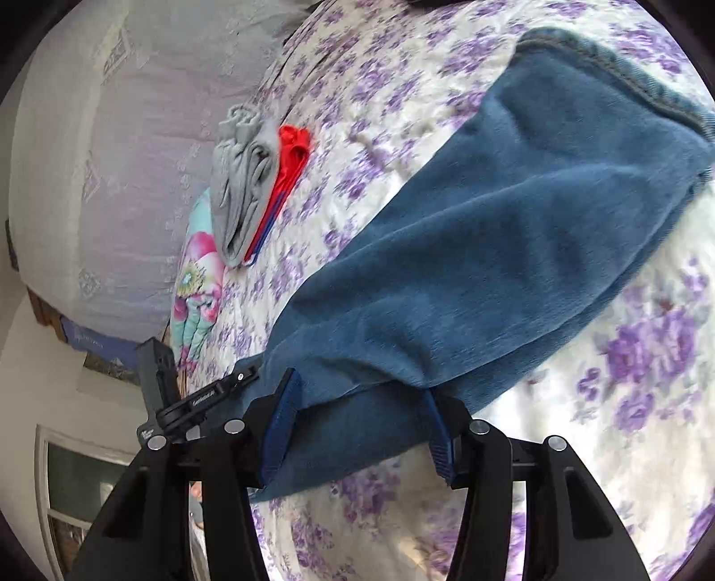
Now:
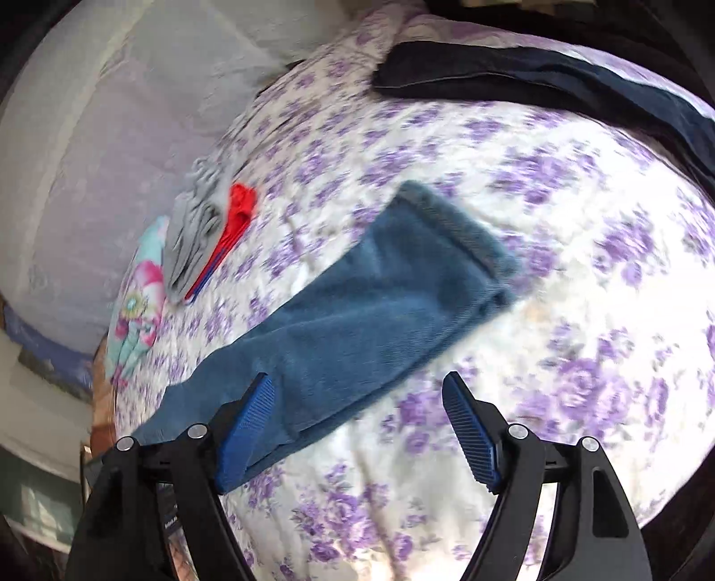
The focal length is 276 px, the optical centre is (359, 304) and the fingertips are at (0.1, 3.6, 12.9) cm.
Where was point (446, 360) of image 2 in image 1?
[666, 264]
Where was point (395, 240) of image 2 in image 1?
[535, 98]
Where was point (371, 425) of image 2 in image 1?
[560, 392]
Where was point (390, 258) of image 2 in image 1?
[533, 121]
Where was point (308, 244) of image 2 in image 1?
[393, 151]
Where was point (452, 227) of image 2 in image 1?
[619, 75]
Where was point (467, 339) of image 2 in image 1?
[681, 230]
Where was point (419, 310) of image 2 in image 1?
[607, 180]
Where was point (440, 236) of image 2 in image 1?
[605, 86]
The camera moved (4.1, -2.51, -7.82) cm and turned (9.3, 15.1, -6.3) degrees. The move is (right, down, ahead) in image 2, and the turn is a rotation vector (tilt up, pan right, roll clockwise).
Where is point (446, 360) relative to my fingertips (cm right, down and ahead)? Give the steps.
Same point in image 1: (666, 264)
Lens distortion: too large to triangulate
Depth: about 15.6 cm
Right of the camera: about 5.2 cm
Down from the camera: about 3.3 cm
From the fingertips = (right, down, depth) - fingertips = (5.2, 3.3, 15.6) - (0.1, 3.6, 12.9) = (5.1, -0.3, 2.7) cm
Between the fingers? no
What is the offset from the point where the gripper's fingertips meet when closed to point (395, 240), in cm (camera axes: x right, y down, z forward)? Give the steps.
Same point in image 1: (535, 98)
Lens distortion: too large to triangulate
Depth: about 17.9 cm
Right of the camera: about 2.4 cm
Down from the camera: about -4.3 cm
From the fingertips = (right, down, depth) - fingertips = (2.4, -4.3, 17.9) - (0.1, 3.6, 12.9) = (2.3, -7.9, 5.0) cm
Between the fingers? no
